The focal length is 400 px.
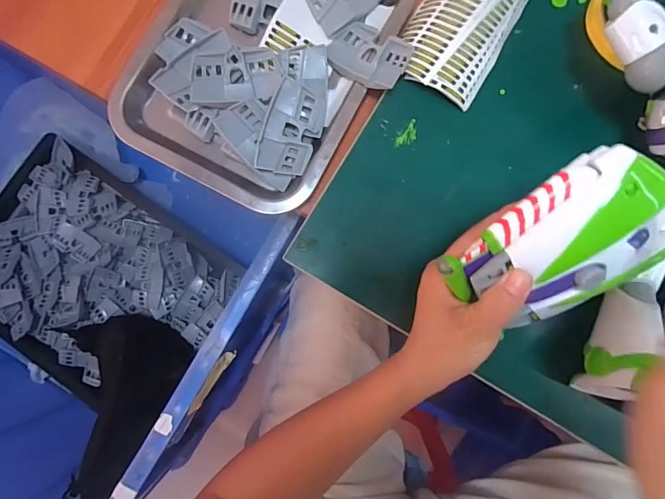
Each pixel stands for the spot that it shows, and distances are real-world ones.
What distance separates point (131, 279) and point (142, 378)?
0.576ft

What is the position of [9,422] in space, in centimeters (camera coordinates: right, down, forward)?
(-47.5, 25.5, 57.2)

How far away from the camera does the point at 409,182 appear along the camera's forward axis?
0.33 metres

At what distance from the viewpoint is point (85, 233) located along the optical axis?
0.64 metres

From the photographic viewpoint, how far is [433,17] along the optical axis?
1.075 feet

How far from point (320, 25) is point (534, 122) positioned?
19.7cm

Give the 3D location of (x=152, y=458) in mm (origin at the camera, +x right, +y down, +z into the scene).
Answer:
(-164, 192, 361)

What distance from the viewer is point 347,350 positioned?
42.0cm

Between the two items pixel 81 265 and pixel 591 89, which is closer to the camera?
pixel 591 89

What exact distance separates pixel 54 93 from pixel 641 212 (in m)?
0.81

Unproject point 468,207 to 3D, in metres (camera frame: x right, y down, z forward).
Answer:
(0.108, -0.033, 0.325)

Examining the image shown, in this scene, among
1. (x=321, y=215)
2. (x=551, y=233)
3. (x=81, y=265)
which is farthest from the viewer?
(x=81, y=265)

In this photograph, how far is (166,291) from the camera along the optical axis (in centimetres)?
65.6

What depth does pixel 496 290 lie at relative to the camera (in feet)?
0.74

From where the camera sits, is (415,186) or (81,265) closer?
(415,186)

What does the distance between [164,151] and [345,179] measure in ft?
0.50

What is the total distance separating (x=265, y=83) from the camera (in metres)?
0.34

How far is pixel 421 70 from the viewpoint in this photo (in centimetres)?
32.1

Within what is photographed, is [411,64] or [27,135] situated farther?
[27,135]

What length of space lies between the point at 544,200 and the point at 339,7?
0.795 ft

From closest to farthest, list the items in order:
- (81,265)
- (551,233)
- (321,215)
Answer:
(551,233)
(321,215)
(81,265)

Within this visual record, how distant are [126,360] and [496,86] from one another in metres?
0.55

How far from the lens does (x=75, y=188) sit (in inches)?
25.64
